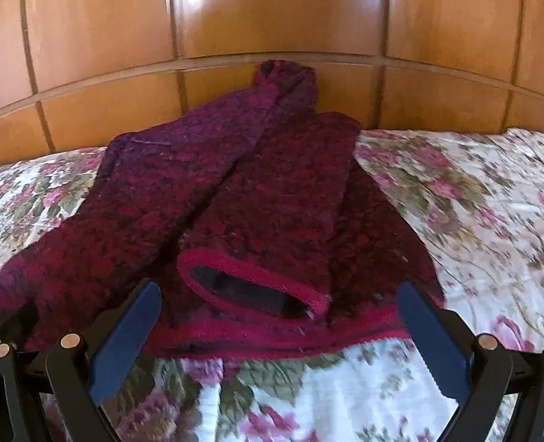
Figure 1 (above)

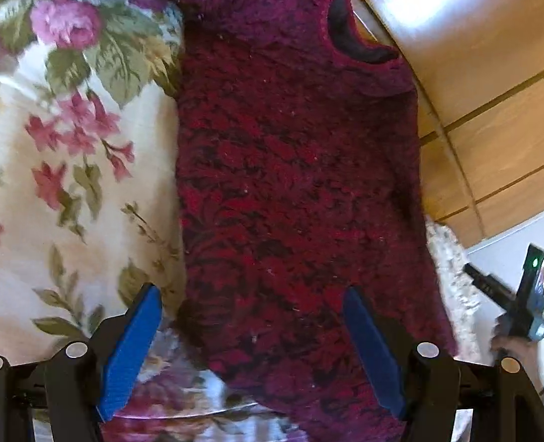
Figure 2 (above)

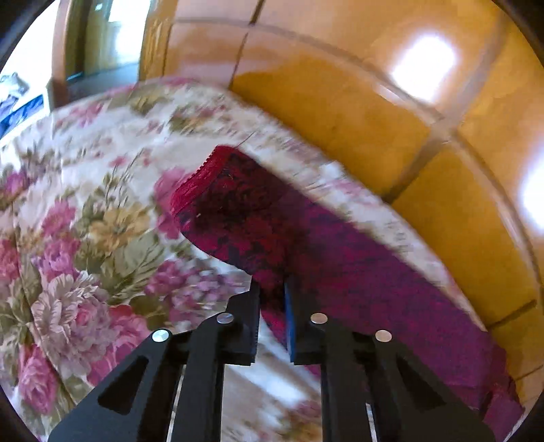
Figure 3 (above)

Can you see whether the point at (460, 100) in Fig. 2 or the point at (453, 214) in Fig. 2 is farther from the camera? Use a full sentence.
Between the point at (460, 100) in Fig. 2 and the point at (453, 214) in Fig. 2, the one lying at greater depth is the point at (453, 214) in Fig. 2.

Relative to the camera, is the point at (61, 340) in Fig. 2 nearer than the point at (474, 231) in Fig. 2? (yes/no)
yes

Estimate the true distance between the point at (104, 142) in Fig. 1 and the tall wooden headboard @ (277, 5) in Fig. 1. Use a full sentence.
The point at (104, 142) in Fig. 1 and the tall wooden headboard @ (277, 5) in Fig. 1 sit about 47.5 centimetres from each other.

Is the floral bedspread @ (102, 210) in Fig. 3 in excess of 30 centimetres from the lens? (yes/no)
no

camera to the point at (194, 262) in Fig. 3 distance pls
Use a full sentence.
The distance between the lens and the point at (194, 262) in Fig. 3 is 13.4 centimetres.

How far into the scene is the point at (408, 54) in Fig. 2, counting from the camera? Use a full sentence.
The scene depth at the point at (408, 54) in Fig. 2 is 38.0 centimetres.

